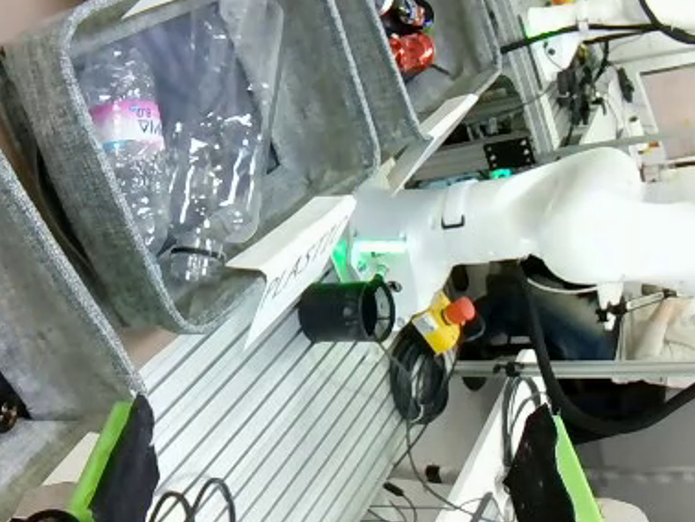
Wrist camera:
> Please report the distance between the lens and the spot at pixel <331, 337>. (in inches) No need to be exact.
35 in
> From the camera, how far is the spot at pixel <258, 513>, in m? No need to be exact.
0.78 m
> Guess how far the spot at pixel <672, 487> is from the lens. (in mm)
2309 mm
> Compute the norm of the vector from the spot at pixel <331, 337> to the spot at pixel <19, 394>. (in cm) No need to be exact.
53 cm
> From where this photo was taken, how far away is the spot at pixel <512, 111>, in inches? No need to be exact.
77 in
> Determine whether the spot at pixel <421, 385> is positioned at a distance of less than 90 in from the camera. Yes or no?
yes
